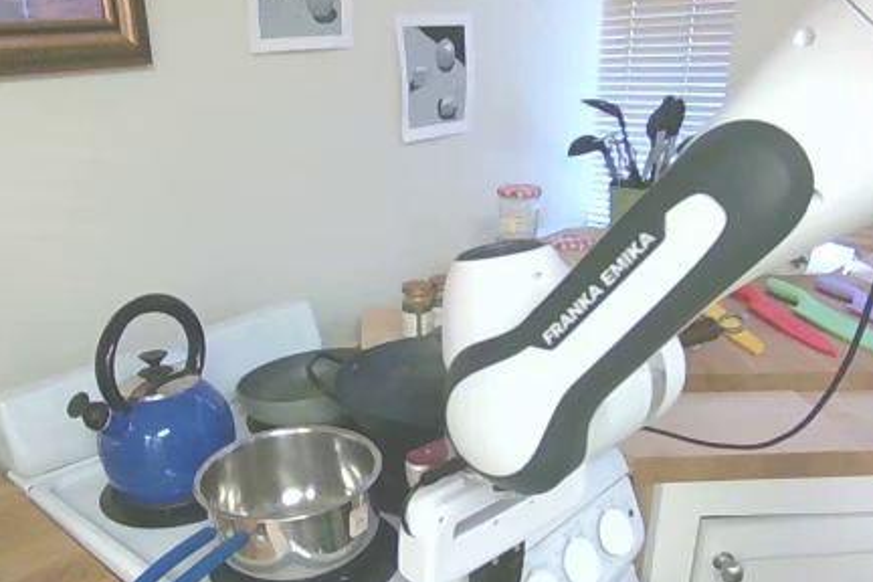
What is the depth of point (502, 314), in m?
0.562
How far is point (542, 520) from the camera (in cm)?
67.5
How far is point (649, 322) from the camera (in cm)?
40.0
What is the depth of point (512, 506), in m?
0.645
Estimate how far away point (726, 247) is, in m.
0.370
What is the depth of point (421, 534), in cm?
59.6
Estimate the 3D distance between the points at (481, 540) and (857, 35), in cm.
41.5
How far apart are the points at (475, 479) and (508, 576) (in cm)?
11.7
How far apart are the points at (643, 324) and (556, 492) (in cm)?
30.7
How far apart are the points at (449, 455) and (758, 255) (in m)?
0.303
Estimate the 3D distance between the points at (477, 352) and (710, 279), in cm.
13.9
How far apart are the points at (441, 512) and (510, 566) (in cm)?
12.5
